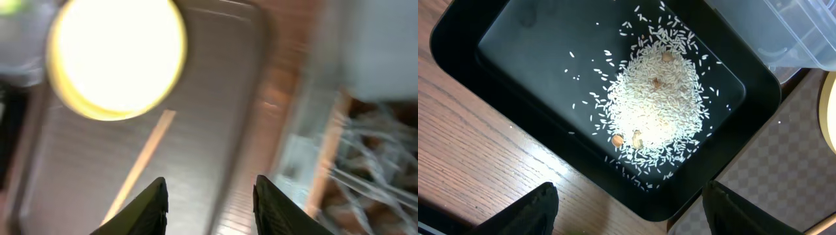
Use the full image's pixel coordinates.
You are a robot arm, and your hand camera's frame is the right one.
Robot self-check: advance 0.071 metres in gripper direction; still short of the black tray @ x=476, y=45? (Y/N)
Y

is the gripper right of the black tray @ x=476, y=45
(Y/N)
Y

